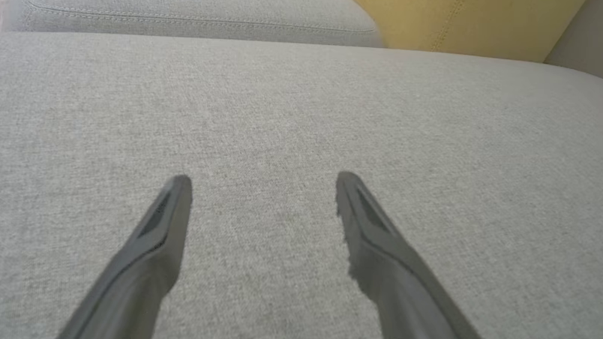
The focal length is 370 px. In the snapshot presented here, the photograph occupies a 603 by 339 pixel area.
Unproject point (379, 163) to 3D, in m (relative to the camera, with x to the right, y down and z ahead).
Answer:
(0.043, -0.003, 0.210)

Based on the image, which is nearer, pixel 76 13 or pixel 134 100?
pixel 134 100

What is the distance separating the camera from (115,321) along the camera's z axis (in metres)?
0.061

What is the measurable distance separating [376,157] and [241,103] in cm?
8.8

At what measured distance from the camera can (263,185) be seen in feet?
0.571

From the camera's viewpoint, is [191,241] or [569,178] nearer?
[191,241]

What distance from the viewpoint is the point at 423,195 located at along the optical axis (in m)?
0.199

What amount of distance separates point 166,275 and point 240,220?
0.076 m

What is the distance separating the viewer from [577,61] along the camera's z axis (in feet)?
2.293

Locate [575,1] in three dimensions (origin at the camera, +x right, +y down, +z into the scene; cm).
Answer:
(46.0, -28.2, 63.4)

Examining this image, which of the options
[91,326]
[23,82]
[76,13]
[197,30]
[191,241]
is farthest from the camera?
[197,30]

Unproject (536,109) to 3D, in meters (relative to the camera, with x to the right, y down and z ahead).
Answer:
(0.204, -0.052, 0.334)

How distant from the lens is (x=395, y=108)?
267mm

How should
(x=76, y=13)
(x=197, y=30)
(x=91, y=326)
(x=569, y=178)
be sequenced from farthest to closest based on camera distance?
(x=197, y=30) → (x=76, y=13) → (x=569, y=178) → (x=91, y=326)

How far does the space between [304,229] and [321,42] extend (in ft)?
1.472

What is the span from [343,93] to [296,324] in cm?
17.8

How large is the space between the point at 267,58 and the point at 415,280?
0.849ft

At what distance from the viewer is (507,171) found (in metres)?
0.237

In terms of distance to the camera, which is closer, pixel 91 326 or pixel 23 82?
pixel 91 326

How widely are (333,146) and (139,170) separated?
0.106m

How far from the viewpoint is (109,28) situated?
0.406 meters

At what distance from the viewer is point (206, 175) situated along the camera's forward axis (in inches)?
6.67

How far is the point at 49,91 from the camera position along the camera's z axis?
19.1cm
